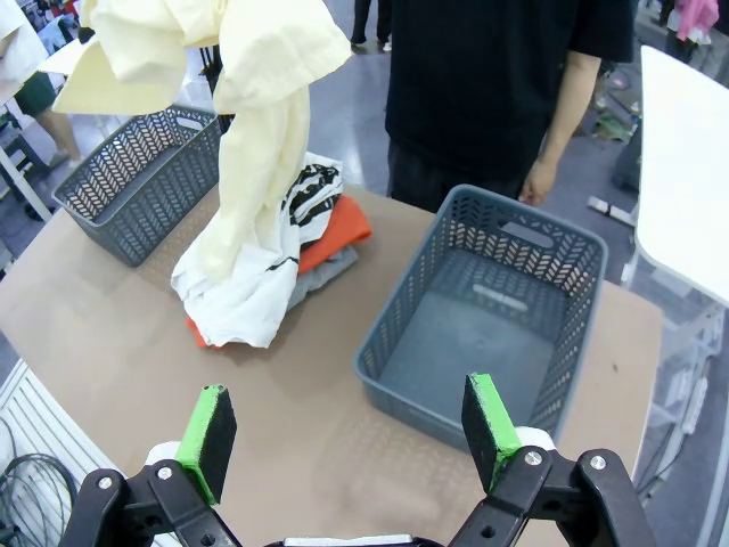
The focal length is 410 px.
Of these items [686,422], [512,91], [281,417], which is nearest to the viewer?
[281,417]

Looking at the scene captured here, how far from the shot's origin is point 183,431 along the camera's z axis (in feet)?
1.644

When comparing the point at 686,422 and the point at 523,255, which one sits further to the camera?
the point at 686,422

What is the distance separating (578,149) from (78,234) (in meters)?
2.357

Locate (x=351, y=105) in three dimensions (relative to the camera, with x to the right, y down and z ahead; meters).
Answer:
(-0.080, -1.065, 2.343)

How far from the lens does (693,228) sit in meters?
0.651

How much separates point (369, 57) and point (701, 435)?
118.17 inches

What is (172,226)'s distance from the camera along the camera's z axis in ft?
2.281

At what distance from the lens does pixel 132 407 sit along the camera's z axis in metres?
0.519

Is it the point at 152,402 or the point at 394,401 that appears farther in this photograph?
the point at 152,402

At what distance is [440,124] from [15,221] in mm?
2812

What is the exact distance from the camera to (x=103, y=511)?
0.072m

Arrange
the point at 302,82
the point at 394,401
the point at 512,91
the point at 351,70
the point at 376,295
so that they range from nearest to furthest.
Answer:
the point at 302,82 < the point at 394,401 < the point at 376,295 < the point at 512,91 < the point at 351,70

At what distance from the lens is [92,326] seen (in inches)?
23.46

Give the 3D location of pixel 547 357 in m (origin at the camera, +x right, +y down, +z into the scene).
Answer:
(0.251, 0.102, 0.529)

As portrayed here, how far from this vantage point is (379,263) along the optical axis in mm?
628

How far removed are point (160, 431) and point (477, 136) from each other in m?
0.754

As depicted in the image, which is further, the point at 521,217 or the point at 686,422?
the point at 686,422

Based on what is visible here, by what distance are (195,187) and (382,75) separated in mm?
2228

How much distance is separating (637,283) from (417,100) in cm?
134.5

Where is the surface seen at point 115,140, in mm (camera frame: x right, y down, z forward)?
(-500, -286, 697)

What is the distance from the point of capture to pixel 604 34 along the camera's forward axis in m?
0.522

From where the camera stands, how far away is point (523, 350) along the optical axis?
1.762 ft
